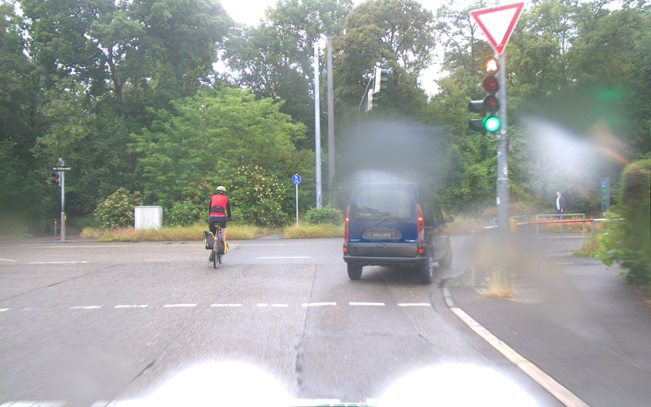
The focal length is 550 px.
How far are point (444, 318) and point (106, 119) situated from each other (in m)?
28.9

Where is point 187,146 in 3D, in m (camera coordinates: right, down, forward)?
(-7.96, -2.85, 30.43)

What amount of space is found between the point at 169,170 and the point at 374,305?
2500 centimetres

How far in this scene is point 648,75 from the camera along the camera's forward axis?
111ft

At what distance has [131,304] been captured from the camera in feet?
26.6

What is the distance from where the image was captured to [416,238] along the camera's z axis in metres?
9.60

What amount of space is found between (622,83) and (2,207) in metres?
37.6

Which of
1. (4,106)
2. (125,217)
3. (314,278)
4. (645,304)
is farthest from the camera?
(4,106)

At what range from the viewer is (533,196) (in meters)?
31.7

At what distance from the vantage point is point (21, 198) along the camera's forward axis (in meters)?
32.3

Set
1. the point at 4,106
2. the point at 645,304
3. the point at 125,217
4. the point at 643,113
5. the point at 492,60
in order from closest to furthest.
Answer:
the point at 645,304 → the point at 492,60 → the point at 125,217 → the point at 4,106 → the point at 643,113

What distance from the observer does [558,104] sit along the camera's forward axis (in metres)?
37.2

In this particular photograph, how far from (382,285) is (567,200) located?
22020 millimetres

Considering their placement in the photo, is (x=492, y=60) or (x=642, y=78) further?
(x=642, y=78)

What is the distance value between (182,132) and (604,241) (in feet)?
83.3

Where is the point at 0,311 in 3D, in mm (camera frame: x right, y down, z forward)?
(-4723, 1515, 7823)

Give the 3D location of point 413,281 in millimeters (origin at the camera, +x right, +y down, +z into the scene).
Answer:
(1535, 1438, 10145)

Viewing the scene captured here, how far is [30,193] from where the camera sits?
32305mm

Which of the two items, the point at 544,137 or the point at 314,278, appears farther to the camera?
the point at 544,137

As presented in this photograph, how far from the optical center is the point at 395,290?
915 cm

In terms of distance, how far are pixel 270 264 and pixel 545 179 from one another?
2386 centimetres

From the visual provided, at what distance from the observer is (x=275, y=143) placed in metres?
31.0

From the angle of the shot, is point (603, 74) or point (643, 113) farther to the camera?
point (643, 113)
